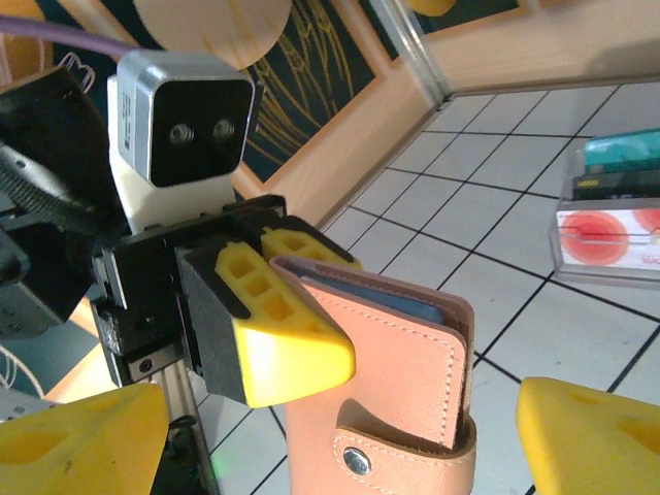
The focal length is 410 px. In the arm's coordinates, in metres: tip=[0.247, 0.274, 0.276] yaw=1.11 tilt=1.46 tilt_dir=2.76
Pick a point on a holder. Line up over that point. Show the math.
Holder: at (402, 351)
Spot straight below the gripper: (426, 483)
Offset right in the picture ≈ 0.011 m, after correcting for the viewing angle (in raw pixels, the point is left of the landing spot)
Offset up in the picture ≈ 0.022 m
Picture right, in the arm's axes = (cos(yaw), sin(yaw)) = (cos(1.11), sin(1.11)) = (0.445, 0.896)
Picture up, in the arm's axes = (-sin(yaw), cos(yaw)) = (-0.896, 0.445)
Move = offset right × picture right + offset up × picture up = 0.011 × (0.445, 0.896) + 0.022 × (-0.896, 0.445) = (-0.015, 0.020) m
Goal = tip + move = (0.247, 0.274) + (-0.015, 0.020) = (0.232, 0.294) m
Length of the move = √((-0.015)² + 0.020²) = 0.025 m
Lined up to begin with (within 0.02 m)? 0.025 ≥ 0.02, so no
